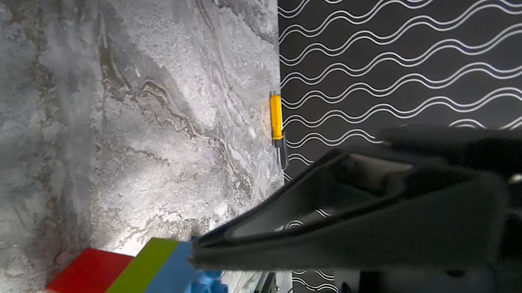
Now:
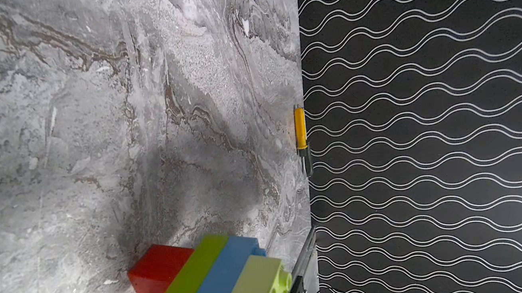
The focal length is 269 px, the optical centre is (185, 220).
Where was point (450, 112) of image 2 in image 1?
[426, 106]
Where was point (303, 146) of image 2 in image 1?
[279, 136]
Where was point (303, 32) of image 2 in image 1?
[282, 14]
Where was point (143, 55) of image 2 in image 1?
[65, 2]
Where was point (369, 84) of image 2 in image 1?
[348, 73]
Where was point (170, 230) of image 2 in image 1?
[109, 233]
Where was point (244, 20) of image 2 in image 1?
out of view
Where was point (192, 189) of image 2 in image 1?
[142, 181]
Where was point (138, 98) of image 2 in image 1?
[58, 60]
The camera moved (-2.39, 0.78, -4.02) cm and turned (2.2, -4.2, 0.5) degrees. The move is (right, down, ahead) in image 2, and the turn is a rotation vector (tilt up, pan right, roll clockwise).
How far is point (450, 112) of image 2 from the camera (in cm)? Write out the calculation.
Match in image 1: (426, 106)
Lens distortion: small, but non-square pixels can throw off triangulation
Estimated depth ≈ 50.6 cm
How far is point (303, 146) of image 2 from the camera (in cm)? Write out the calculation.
Match in image 1: (279, 136)
Lens distortion: small, but non-square pixels can throw off triangulation
Estimated depth ≈ 54.3 cm
